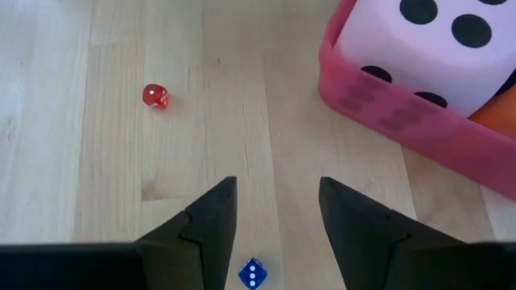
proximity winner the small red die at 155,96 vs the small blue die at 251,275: the small blue die
